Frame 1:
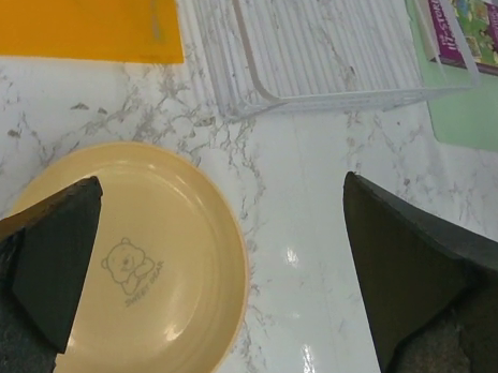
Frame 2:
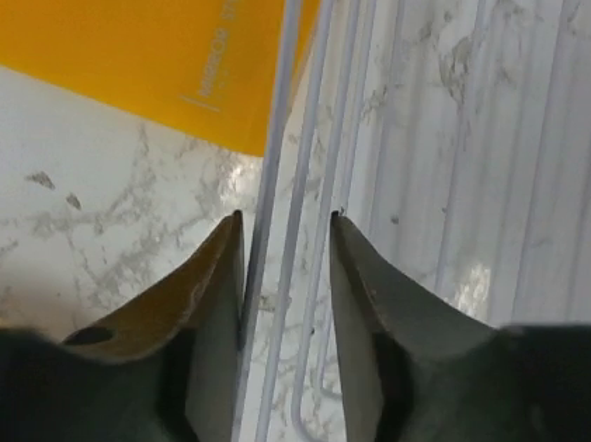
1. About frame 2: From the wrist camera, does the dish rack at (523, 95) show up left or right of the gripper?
I'd say right.
